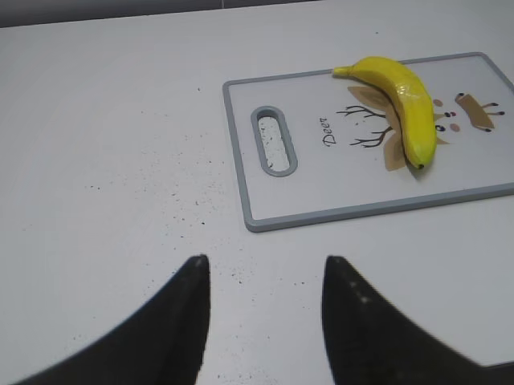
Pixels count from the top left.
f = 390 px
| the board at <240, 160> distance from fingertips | 30 centimetres |
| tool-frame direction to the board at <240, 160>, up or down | down |
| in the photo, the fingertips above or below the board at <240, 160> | below |
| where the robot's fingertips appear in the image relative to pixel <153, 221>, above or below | below |
